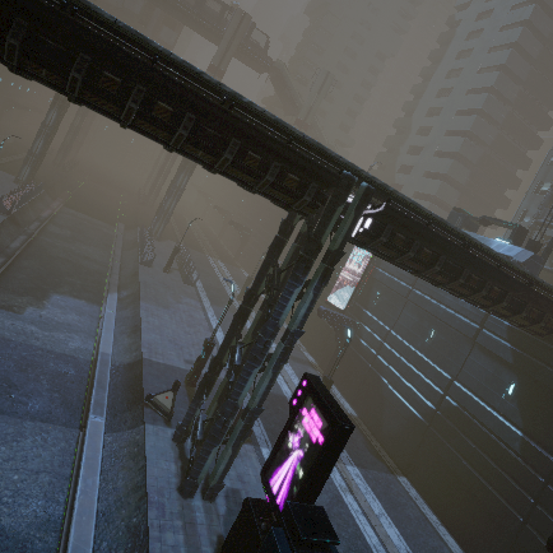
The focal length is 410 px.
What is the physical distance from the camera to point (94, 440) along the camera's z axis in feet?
51.5

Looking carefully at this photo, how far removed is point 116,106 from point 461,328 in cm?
2082

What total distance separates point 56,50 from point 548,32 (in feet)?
195

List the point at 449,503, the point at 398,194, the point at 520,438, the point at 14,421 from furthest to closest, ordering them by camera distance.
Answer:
1. the point at 449,503
2. the point at 520,438
3. the point at 14,421
4. the point at 398,194

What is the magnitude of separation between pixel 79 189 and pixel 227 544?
55820 millimetres

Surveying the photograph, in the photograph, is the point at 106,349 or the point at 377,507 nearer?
the point at 377,507

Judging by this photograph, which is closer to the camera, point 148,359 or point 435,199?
point 148,359

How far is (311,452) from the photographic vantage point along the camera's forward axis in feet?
36.8

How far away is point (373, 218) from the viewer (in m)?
13.7

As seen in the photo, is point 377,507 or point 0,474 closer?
point 0,474

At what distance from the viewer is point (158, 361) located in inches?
872

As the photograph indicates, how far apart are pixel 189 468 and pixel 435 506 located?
13.6 meters

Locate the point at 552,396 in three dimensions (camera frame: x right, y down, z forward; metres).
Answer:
(12.20, 5.17, 18.31)

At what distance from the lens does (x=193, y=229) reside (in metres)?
64.6

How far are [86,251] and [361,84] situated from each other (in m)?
60.3

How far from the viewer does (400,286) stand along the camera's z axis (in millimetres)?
28379

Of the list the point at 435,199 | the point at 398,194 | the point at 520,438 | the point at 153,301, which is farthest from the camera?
the point at 435,199

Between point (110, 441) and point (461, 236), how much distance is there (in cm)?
1536

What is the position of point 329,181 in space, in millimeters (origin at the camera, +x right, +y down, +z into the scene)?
(1611, -2913, 11945)

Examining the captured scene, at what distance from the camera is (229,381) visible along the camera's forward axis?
14.7m

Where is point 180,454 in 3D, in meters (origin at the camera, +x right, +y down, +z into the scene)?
(-3.59, 6.57, 16.58)

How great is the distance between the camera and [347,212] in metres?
13.4

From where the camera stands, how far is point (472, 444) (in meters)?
20.7
